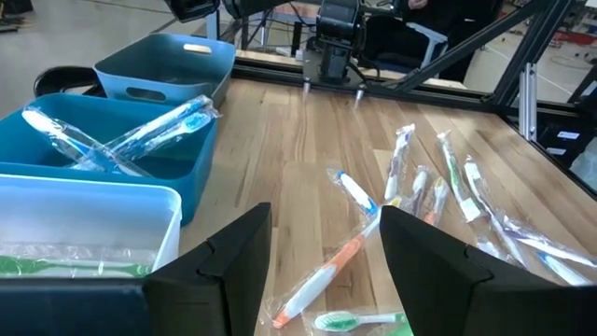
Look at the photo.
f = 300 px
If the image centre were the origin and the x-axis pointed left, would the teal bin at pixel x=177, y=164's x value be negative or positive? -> positive
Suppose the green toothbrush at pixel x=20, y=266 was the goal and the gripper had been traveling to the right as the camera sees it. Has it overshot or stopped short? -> overshot
